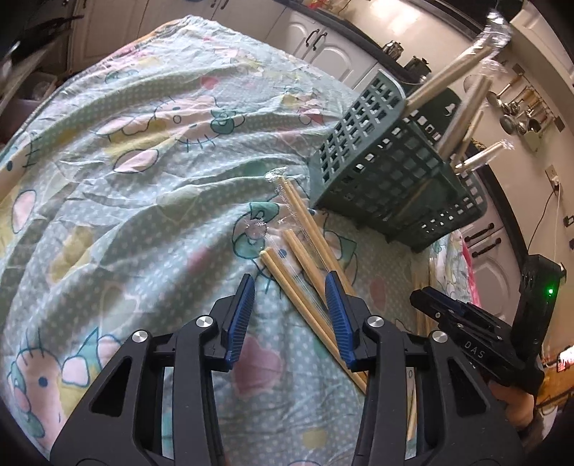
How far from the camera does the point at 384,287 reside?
18.8 cm

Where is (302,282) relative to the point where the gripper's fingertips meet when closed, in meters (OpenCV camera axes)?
(0.011, 0.002, 0.016)

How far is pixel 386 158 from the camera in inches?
5.57

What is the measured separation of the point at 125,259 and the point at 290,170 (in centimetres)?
15.3

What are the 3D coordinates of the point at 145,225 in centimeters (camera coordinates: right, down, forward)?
(-8.0, -0.2, 10.7)

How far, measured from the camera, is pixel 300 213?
0.170 metres

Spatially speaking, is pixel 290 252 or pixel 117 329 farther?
pixel 290 252

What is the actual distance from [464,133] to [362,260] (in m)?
0.142

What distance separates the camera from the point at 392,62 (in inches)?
23.39

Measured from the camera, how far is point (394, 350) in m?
0.058

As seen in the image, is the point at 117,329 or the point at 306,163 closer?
the point at 117,329

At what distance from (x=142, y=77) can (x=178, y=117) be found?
87 mm

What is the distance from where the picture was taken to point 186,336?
0.214ft

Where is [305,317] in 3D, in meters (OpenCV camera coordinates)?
(0.012, 0.057, 0.135)

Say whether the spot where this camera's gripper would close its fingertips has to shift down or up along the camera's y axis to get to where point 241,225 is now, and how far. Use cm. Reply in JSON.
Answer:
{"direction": "up", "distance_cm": 3.7}

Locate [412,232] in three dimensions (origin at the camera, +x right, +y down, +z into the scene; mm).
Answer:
(143, 5, 224)

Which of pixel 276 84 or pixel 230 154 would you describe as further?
pixel 276 84

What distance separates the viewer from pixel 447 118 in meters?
0.165

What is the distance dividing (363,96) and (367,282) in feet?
0.533

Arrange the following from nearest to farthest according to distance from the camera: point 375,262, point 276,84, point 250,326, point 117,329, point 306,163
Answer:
point 117,329 < point 250,326 < point 375,262 < point 306,163 < point 276,84

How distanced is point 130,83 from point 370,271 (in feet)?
0.982

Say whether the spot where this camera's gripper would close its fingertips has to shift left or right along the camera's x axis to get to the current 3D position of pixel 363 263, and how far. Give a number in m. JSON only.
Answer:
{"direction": "right", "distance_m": 0.069}

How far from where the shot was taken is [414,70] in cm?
82.4

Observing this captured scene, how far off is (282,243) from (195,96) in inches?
6.85

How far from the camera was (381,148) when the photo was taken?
13.5 cm

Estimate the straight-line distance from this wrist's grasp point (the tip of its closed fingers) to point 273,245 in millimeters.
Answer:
31

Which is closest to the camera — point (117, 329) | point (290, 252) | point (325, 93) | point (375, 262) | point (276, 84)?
point (117, 329)
